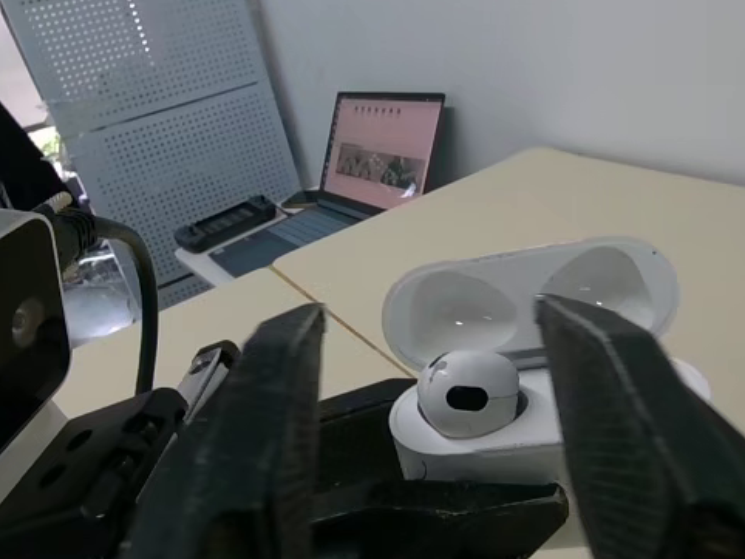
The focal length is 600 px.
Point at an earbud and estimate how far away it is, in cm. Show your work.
Location: (467, 388)
Opposite edges: (418, 394), (518, 394)
Apparent size = 518 - 418 = 100 px
Physical size ≈ 1.8 cm
Depth = focal length * physical size / apparent size = 600 * 1.8 / 100 = 10.8 cm
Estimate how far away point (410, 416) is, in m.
0.114
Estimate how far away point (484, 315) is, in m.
0.120
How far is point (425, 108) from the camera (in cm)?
94.1
